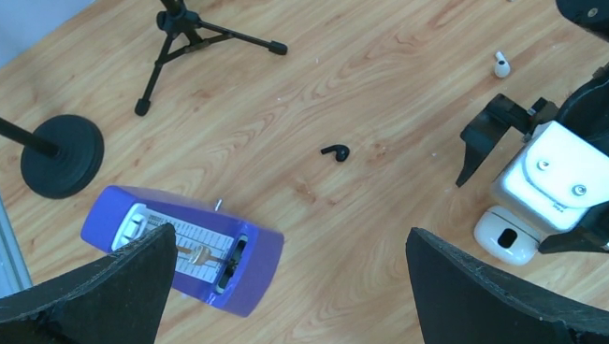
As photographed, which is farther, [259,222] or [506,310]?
[259,222]

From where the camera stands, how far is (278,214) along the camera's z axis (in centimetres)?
43.3

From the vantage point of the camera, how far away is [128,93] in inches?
20.43

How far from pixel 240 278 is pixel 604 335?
0.317m

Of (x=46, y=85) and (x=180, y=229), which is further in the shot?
(x=46, y=85)

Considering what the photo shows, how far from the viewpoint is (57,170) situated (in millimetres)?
483

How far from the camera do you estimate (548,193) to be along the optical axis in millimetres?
201

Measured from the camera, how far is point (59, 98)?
0.538 meters

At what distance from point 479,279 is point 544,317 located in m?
0.024

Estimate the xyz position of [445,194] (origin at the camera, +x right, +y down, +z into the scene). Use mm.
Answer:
(141, 23, 407)

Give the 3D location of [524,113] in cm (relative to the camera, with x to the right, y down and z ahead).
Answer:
(16.4, -4.4, 30.7)

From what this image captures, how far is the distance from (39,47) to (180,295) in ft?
1.393

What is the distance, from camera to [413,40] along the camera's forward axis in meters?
0.467

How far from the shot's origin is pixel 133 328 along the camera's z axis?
0.107 metres

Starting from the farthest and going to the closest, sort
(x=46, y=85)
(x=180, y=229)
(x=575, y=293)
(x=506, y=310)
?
(x=46, y=85) > (x=575, y=293) > (x=180, y=229) > (x=506, y=310)

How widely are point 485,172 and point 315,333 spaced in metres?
0.232

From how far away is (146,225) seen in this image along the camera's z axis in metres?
0.254

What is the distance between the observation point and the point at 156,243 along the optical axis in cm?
12.7

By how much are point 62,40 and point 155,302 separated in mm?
579

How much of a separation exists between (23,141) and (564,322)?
0.523 m

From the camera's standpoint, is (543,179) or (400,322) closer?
(543,179)

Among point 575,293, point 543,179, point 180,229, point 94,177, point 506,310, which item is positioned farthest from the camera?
point 94,177

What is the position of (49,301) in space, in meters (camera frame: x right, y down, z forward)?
(-0.050, 0.025, 0.076)
